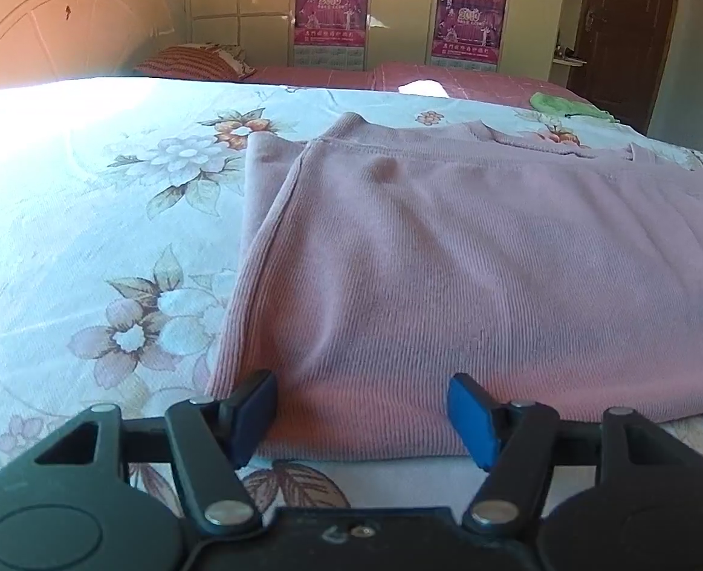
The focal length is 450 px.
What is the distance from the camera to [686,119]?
2.448 meters

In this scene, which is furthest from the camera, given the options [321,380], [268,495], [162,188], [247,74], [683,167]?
[247,74]

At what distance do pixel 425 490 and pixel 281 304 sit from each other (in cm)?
9.1

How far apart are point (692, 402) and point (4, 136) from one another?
1.835ft

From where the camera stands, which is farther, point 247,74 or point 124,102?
point 247,74

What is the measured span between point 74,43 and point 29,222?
1.267 metres

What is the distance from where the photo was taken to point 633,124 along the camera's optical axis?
281.5 cm

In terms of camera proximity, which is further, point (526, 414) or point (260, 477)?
point (260, 477)

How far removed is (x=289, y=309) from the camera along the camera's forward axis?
17.9 cm

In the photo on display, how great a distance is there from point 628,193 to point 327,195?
208 millimetres

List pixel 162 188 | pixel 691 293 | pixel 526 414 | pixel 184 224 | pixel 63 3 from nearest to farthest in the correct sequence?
1. pixel 526 414
2. pixel 691 293
3. pixel 184 224
4. pixel 162 188
5. pixel 63 3

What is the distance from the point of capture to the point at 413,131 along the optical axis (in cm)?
34.6

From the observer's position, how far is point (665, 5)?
86.37 inches

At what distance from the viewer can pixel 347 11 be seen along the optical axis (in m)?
2.047

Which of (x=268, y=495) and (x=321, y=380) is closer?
(x=268, y=495)

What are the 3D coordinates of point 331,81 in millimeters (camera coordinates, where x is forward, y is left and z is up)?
(1633, 82, 797)

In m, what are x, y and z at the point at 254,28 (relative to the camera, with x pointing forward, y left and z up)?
(2.080, 0.525, 1.363)

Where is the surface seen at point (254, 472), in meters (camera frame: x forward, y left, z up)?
(0.131, 0.031, -0.059)

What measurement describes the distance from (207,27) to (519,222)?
2424 millimetres

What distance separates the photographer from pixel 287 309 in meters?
0.178

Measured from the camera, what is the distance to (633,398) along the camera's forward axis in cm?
15.3

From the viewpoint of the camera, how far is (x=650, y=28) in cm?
232.8

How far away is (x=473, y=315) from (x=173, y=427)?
0.128 metres
